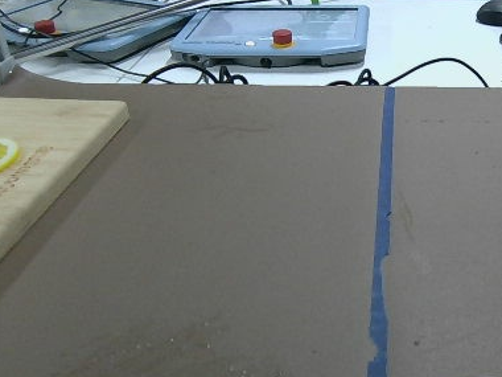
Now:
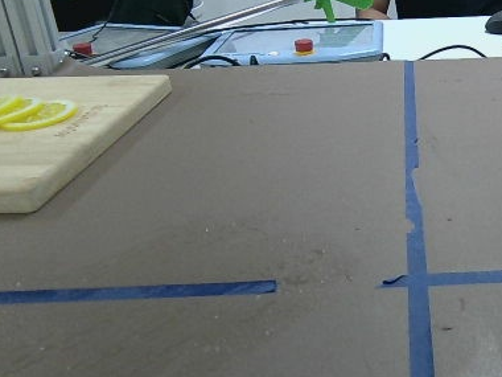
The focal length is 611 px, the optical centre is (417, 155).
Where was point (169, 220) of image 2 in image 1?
[108, 325]
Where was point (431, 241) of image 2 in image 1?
[394, 376]
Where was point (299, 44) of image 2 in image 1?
[277, 35]
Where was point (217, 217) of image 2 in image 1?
[161, 324]
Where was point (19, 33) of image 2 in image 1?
out of view
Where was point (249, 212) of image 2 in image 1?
[197, 317]
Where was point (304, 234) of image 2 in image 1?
[255, 358]
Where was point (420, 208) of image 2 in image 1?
[386, 321]
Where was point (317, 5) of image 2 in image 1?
out of view
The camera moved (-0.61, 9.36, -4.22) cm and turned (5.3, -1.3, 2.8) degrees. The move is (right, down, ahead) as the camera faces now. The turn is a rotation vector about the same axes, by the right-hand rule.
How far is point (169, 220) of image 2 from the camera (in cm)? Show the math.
Match in image 1: (108, 325)
Lens distortion: small
Without the rotation = (108, 325) rotated by (-5.3, 1.3, -2.8) degrees = (126, 400)
Parallax in y = 400 − 220 = 180 px
Pixels from centre = 400 − 155 = 245 px
Depth = (focal length × move down − pixels from centre × move ahead) / parallax = (611 × 9.36 − 245 × (-4.22)) / 180 = (5718.96 − (-1033.9)) / 180 = 6752.86 / 180 = 37.5 cm
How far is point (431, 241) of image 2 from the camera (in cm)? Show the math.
Match in image 1: (394, 376)
Lens distortion: small
Without the rotation = (394, 376) rotated by (-5.3, 1.3, -2.8) degrees = (420, 443)
Parallax in y = 443 − 241 = 202 px
Pixels from centre = 443 − 155 = 288 px
Depth = (focal length × move down − pixels from centre × move ahead) / parallax = (611 × 9.36 − 288 × (-4.22)) / 202 = (5718.96 − (-1215.36)) / 202 = 6934.32 / 202 = 34.3 cm
